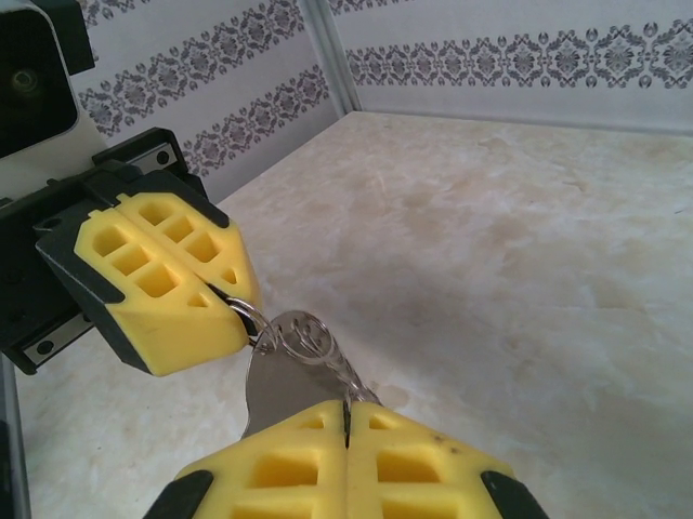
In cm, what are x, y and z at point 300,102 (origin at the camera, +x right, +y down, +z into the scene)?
(-9.1, -32.0, 84.0)

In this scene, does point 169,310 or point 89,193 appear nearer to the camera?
point 169,310

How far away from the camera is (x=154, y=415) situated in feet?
1.344

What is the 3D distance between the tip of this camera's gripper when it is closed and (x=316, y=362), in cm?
4.0

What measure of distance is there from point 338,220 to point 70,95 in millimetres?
434

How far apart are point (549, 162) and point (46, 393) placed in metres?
0.654

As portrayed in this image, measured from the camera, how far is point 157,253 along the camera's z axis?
13.8 cm

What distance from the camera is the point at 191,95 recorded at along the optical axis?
70.9 centimetres

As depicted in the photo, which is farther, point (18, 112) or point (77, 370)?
point (77, 370)

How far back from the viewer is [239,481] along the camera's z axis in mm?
61

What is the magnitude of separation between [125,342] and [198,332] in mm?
28

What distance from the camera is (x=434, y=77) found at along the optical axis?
0.702m

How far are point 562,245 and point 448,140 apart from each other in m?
0.291

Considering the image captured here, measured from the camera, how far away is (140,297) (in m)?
0.127

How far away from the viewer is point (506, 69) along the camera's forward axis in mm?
601

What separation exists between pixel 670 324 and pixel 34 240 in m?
0.381

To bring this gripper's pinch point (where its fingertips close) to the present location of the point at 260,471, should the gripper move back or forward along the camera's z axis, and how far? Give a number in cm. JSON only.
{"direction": "back", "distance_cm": 2.5}

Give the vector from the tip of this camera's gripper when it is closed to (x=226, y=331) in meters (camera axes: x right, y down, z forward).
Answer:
(-0.038, -0.014, 0.039)

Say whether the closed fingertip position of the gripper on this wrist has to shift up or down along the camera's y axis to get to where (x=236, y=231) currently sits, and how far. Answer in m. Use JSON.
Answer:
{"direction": "up", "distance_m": 0.047}

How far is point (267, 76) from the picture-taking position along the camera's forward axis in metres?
0.782

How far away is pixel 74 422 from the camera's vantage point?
1.446 ft

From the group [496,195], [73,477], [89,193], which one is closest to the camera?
[89,193]

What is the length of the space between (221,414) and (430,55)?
0.612 m

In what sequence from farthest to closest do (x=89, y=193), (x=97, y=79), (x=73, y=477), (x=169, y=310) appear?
(x=97, y=79) > (x=73, y=477) > (x=89, y=193) > (x=169, y=310)

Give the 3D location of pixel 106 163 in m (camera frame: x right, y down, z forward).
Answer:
(-0.093, -0.039, 0.164)

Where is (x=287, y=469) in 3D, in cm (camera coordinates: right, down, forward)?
(-1.0, 3.5, 7.2)

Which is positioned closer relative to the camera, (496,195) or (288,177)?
(496,195)
